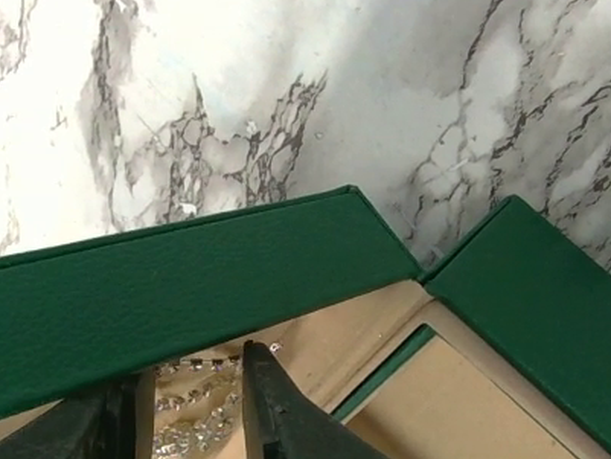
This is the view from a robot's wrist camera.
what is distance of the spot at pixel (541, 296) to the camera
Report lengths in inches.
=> 6.9 inches
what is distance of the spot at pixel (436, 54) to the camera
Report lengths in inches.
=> 7.9 inches
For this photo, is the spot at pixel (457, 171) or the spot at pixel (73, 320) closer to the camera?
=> the spot at pixel (73, 320)
